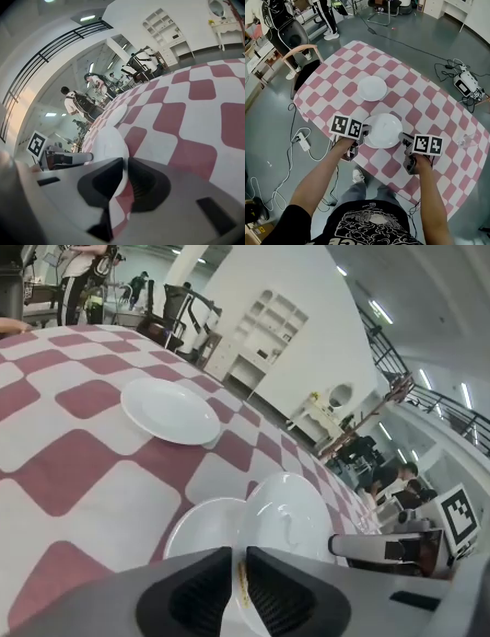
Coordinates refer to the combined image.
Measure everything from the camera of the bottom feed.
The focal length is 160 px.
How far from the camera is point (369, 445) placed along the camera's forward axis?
10.693ft

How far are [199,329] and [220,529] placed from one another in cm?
277.8

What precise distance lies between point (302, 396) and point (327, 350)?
107.1 centimetres

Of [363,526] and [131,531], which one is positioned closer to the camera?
[131,531]

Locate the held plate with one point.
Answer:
(290, 513)

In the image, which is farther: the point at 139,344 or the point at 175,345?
the point at 175,345

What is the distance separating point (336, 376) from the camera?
10.540ft

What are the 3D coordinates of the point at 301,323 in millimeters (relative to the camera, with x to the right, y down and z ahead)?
(1059, -2250, 2810)

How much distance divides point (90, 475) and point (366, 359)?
4.295 m

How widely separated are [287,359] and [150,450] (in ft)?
11.706

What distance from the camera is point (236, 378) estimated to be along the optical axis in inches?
139.94

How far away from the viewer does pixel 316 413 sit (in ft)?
10.714

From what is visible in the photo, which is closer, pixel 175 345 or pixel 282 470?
pixel 282 470

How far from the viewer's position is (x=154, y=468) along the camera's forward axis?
157 mm

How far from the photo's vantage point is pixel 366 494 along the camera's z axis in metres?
1.859

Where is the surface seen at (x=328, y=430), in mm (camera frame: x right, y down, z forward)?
(1783, -258, 3374)

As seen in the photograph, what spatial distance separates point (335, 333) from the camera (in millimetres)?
2818

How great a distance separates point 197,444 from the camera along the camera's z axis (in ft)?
0.692
